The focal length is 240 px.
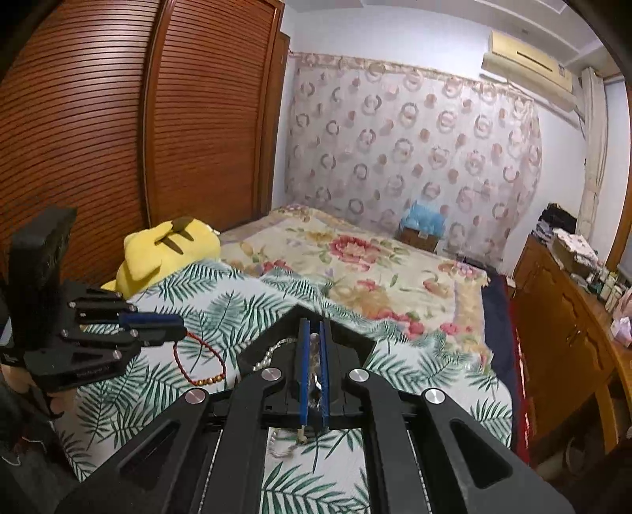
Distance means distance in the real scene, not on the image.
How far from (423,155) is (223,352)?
2006 millimetres

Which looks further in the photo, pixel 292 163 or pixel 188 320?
pixel 292 163

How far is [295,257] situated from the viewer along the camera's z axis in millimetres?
1113

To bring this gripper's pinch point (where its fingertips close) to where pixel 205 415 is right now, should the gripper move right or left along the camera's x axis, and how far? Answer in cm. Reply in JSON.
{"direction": "left", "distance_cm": 3.4}

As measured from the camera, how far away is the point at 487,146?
1389 mm

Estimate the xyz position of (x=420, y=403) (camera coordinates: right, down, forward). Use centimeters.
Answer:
(3.4, 4.5, 6.5)

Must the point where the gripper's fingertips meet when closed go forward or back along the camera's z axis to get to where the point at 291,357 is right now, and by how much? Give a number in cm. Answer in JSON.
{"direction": "back", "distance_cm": 3.8}

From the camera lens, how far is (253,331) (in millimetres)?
363

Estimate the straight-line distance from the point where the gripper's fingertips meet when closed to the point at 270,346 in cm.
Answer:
20.8

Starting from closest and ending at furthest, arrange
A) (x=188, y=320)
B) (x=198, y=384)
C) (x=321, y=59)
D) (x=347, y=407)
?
(x=347, y=407) → (x=198, y=384) → (x=188, y=320) → (x=321, y=59)

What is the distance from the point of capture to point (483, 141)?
4.566 feet

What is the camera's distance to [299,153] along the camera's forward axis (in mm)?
2147

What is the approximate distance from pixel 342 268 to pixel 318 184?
1372mm

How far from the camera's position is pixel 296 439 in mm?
226

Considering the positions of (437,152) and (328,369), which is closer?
(328,369)

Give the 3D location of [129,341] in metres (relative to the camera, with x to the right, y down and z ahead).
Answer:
(-0.137, 0.055, 0.135)

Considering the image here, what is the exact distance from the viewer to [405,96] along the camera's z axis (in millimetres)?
1521

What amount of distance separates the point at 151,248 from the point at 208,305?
39.2cm

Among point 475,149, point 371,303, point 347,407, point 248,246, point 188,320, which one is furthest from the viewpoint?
point 475,149

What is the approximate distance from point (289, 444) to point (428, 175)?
2.053 meters

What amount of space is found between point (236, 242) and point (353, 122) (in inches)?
60.41

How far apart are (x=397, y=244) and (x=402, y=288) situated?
416 millimetres

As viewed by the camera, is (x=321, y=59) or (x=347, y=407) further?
(x=321, y=59)

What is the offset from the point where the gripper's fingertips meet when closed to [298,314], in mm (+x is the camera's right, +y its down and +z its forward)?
(-25, 33, 217)

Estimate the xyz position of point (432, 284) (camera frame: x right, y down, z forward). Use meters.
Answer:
(0.557, 0.081, 1.060)

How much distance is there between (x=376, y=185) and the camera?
1.988m

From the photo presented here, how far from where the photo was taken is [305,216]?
1465 millimetres
